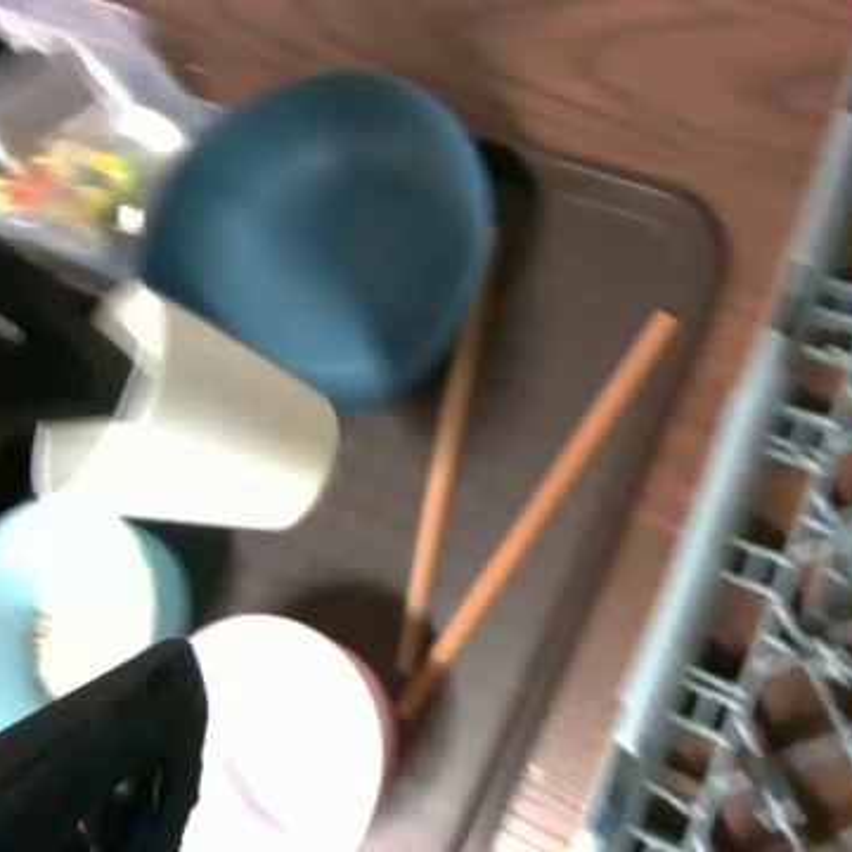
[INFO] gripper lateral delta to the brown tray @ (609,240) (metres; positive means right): +0.037
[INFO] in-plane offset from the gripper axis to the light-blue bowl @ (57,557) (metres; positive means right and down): (-0.265, +0.170)
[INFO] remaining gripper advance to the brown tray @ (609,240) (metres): 0.349
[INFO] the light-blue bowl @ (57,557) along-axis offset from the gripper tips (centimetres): 27.6
